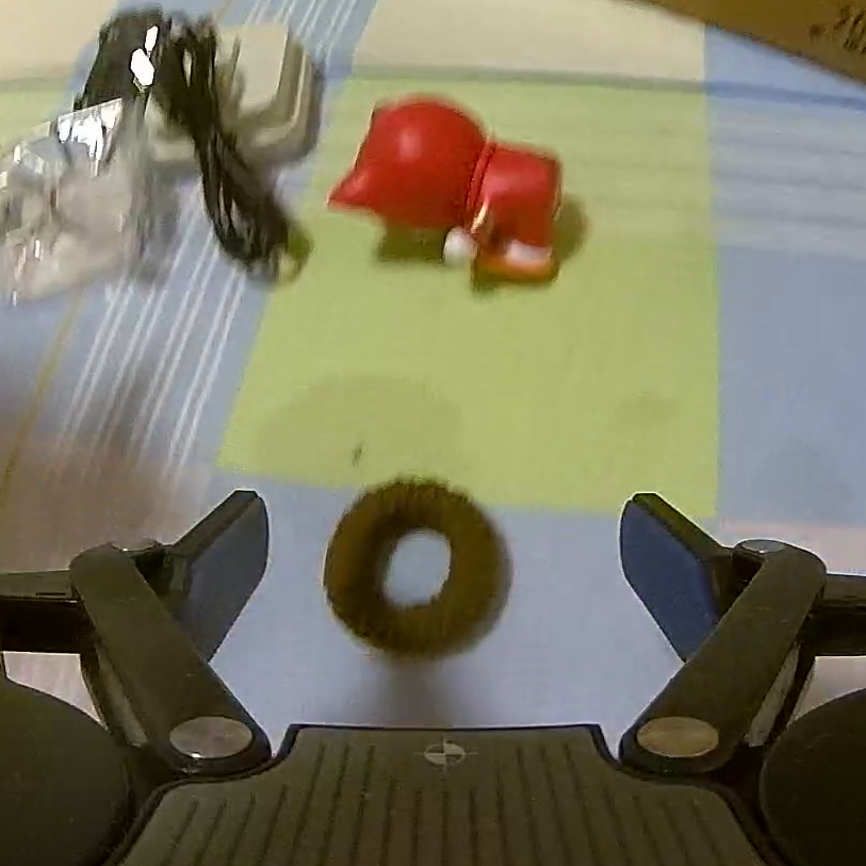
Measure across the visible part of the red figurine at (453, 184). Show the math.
Real size ~ 6.5 cm
Opposite edges: (363, 140), (553, 233)
Size in pixels = sqrt((553 - 363)**2 + (233 - 140)**2) = 212 px
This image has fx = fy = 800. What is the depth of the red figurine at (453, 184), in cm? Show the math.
Depth = focal length * real size / size in pixels = 800 * 6.5 / 212 = 24.5 cm
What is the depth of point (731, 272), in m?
0.25
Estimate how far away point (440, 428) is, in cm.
23.0
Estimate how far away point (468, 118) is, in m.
0.24
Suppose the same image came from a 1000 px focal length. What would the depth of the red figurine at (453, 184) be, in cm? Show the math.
Depth = focal length * real size / size in pixels = 1000 * 6.5 / 212 = 30.7 cm
